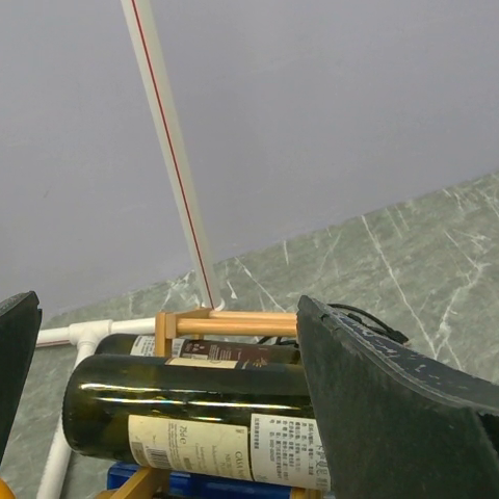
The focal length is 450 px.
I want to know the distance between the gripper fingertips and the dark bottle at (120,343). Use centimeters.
28.1 cm

